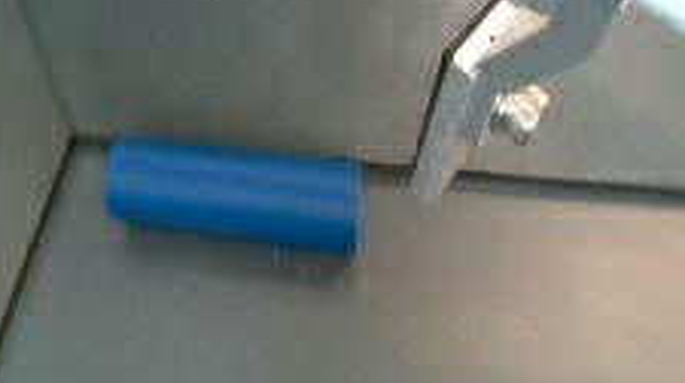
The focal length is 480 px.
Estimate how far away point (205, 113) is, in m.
0.32
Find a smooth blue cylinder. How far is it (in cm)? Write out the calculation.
Pixel: (211, 189)
Edges: (108, 178), (359, 209)
Apparent span = sqrt((359 - 108)**2 + (209 - 178)**2) = 253 px
Real span ~ 14.6 cm
Distance from the camera = focal length * real span / apparent span = 480 * 14.6 / 253 = 27.7 cm
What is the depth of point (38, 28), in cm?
33.0
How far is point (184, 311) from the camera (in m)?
0.28
